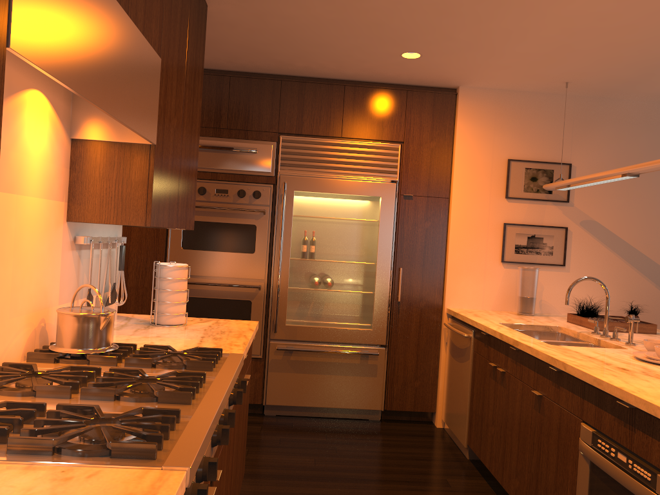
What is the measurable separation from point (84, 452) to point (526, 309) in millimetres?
3564

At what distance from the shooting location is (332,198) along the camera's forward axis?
4312mm

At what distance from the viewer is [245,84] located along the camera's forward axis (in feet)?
14.0

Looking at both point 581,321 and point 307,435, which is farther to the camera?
point 307,435

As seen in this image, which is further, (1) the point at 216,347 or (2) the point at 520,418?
(2) the point at 520,418

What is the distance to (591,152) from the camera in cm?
438

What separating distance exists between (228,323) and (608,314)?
2129 millimetres

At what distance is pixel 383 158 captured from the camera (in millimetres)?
4331

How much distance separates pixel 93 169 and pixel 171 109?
1.40 feet

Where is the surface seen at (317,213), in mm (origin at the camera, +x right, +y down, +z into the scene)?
(-95, -260, 4307)

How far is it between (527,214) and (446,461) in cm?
193

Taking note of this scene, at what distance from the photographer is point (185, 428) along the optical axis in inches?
50.7

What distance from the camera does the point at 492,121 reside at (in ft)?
14.2

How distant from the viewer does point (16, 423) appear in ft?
3.97

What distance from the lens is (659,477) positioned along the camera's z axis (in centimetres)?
177

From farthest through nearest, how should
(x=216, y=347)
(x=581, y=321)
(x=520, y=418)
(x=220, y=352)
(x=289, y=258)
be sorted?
(x=289, y=258), (x=581, y=321), (x=520, y=418), (x=216, y=347), (x=220, y=352)

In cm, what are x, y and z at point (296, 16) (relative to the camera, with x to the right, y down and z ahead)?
(-19, -128, 316)

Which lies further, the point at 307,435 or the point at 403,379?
the point at 403,379

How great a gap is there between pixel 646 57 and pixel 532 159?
1.08 meters

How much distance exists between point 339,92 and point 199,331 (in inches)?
94.4

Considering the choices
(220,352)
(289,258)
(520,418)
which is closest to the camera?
(220,352)

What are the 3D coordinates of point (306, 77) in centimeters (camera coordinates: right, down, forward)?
(-18, -129, 433)

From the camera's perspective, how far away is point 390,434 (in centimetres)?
411
